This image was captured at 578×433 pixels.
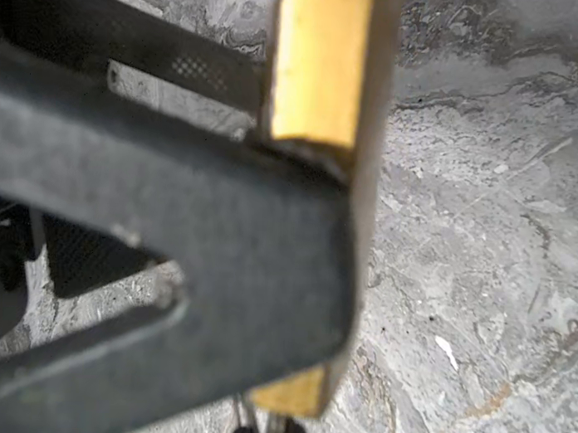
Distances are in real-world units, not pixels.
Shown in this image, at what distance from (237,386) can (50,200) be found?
0.02 meters

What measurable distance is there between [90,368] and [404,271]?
0.23 metres

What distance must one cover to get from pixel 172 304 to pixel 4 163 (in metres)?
0.02

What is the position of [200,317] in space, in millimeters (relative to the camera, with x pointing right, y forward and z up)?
(-8, 51, -8)

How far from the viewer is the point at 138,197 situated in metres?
0.05

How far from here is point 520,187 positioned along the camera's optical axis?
24.7cm

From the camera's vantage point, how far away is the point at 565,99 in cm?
24.6

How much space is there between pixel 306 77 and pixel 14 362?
0.130 ft

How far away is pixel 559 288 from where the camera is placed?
22.6 cm

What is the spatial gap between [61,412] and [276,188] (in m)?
0.03

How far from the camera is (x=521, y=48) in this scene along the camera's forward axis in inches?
10.49

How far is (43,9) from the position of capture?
11.0cm

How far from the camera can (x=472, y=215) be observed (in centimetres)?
25.7

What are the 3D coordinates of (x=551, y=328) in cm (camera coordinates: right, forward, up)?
(9.9, 22.4, -3.9)

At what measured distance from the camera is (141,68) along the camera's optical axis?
112 mm

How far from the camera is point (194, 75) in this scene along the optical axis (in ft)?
0.36

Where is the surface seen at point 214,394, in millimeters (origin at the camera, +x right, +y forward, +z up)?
(-7, 54, -15)
